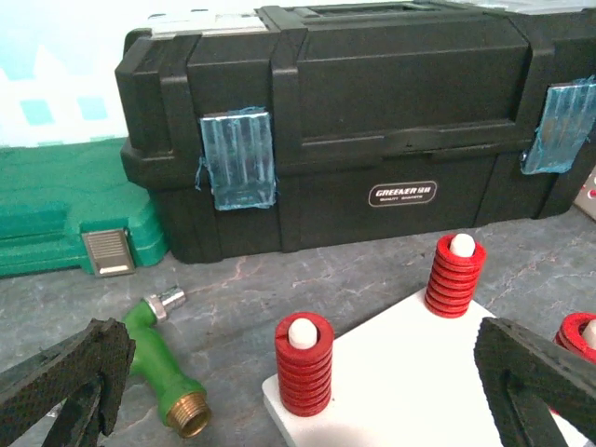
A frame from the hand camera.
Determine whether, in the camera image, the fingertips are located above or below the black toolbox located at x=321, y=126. below
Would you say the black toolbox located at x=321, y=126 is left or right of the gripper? right
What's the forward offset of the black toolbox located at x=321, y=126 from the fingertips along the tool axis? 205 millimetres
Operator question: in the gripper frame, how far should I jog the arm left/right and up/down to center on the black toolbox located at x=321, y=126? right: 11 millimetres / up: 23 millimetres
